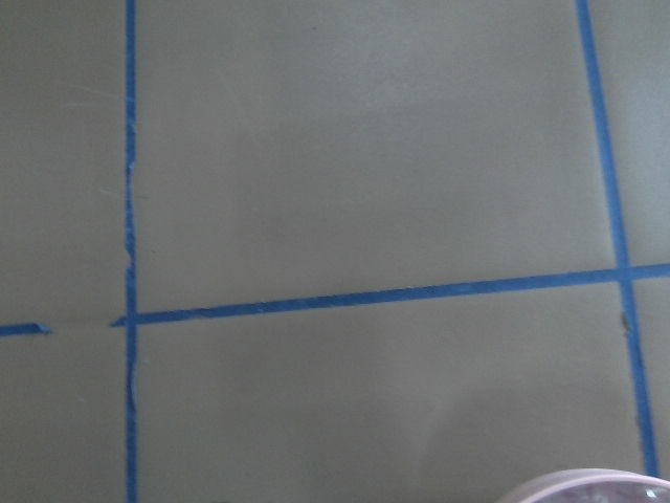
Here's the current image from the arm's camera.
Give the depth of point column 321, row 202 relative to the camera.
410 millimetres
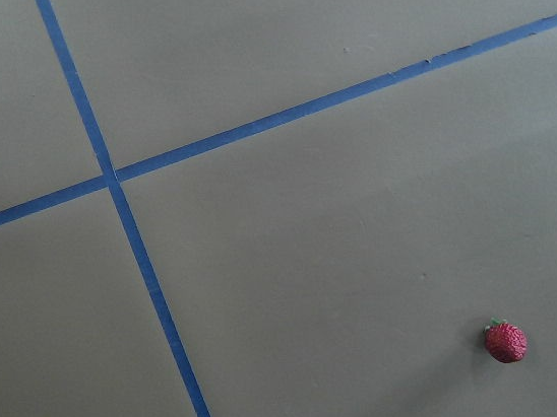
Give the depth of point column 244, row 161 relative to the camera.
370 millimetres
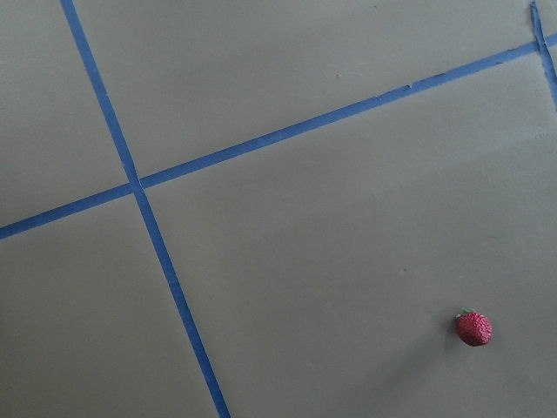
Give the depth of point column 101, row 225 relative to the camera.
363 millimetres
